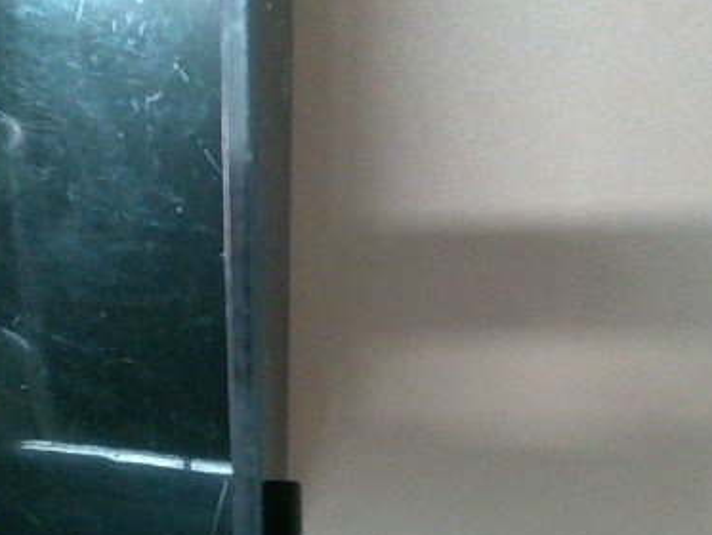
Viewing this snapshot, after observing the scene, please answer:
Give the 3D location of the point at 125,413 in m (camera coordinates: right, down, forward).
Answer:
(-0.067, 0.042, 0.210)

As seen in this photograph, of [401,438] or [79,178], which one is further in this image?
[401,438]

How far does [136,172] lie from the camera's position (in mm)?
193

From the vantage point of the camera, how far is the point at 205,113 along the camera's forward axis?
0.188m

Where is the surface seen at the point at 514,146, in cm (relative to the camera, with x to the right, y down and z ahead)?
(4.1, -3.2, 19.7)

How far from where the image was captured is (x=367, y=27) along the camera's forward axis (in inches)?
7.63

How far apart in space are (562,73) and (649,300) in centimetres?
6.5

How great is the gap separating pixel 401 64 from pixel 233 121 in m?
0.108

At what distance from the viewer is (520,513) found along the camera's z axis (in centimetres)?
21.5

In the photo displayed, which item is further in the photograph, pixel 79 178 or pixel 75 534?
pixel 75 534

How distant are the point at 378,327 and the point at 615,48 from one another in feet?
0.314

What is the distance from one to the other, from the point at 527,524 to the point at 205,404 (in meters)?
0.099

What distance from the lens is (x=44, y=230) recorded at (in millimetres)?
198

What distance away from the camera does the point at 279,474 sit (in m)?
0.164

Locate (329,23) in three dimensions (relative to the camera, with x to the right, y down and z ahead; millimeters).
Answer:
(-7, -64, 194)

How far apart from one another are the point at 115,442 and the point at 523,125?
145mm

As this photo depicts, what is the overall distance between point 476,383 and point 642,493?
5.6cm

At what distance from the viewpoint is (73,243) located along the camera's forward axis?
0.652 ft

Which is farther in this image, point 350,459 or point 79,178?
point 350,459

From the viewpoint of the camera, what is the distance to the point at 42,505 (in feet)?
0.708

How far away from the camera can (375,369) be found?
0.692 feet

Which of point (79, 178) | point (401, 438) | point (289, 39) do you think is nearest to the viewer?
point (289, 39)

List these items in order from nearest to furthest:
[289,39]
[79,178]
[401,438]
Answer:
[289,39] < [79,178] < [401,438]
